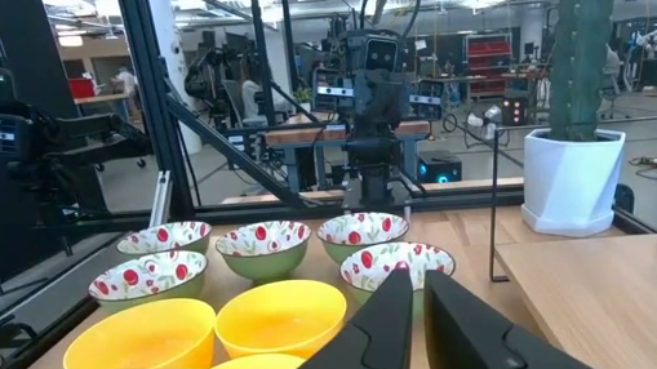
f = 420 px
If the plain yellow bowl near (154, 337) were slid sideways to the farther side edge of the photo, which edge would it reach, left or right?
Right.
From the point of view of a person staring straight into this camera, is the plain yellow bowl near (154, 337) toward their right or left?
Right.
